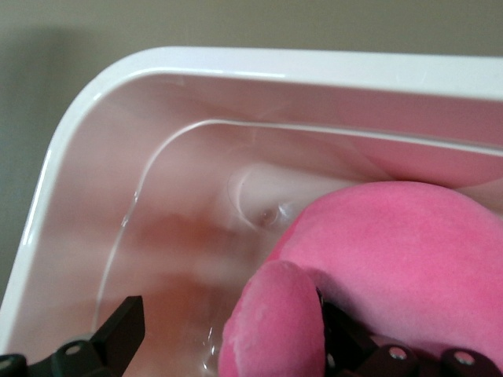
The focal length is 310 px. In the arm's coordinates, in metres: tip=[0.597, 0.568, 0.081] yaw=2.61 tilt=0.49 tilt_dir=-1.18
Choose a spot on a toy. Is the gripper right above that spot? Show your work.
Toy: pixel (408, 251)
Spot straight below the gripper: (277, 282)
Error right in the image ≈ 0.087 m
Error up in the image ≈ 0.026 m
Image right, in the arm's axes = (cos(yaw), sin(yaw)) = (cos(2.61), sin(2.61)) = (-0.862, 0.507)
Image up, in the arm's axes = (-sin(yaw), cos(yaw)) = (-0.507, -0.862)
Move = error right * image right + error up * image up = 0.087 * (-0.862, 0.507) + 0.026 * (-0.507, -0.862) = (-0.088, 0.022) m
Goal = tip + move = (0.597, 0.568) + (-0.088, 0.022) = (0.509, 0.590) m
Length of the move = sqrt((-0.088)^2 + 0.022^2) = 0.091 m
Lined up (within 0.02 m)? 0.091 >= 0.02, so no
